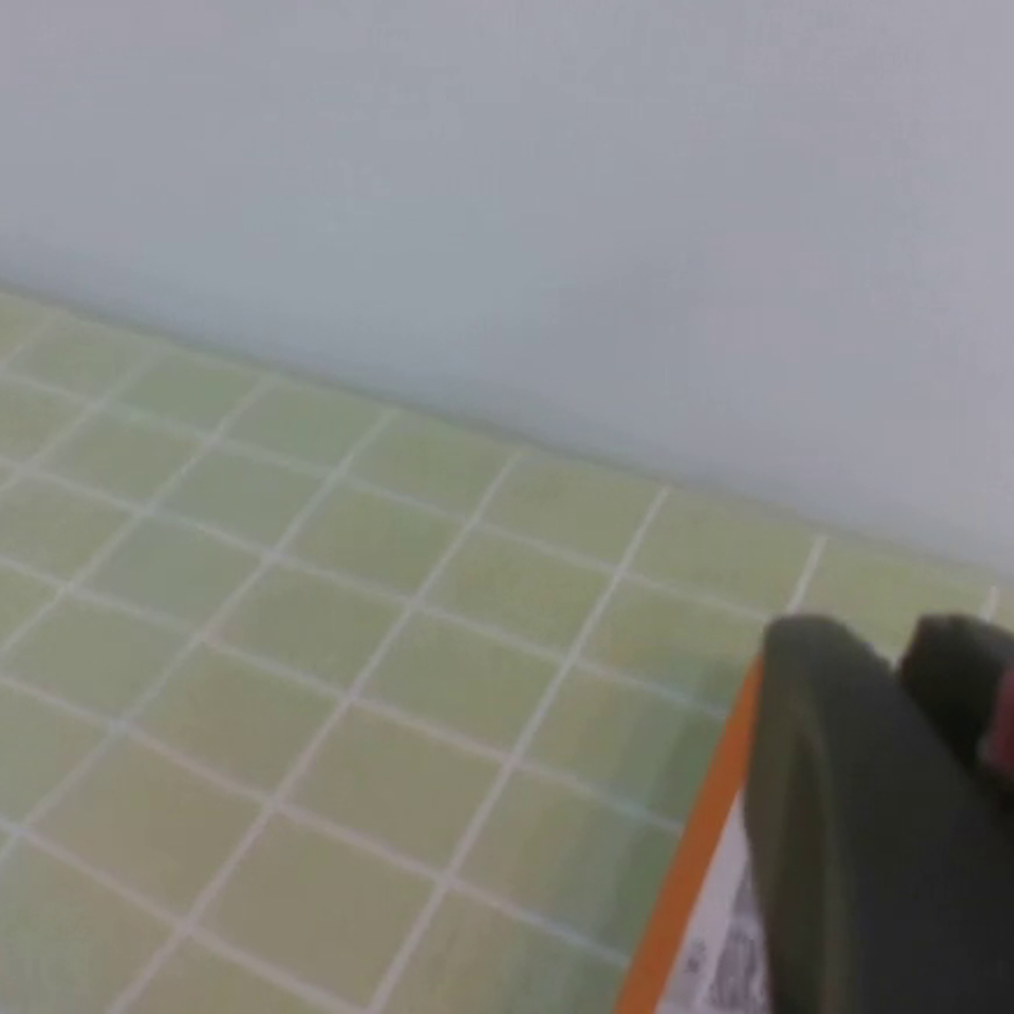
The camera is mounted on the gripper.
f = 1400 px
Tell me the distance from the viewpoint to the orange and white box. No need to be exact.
About 12 inches

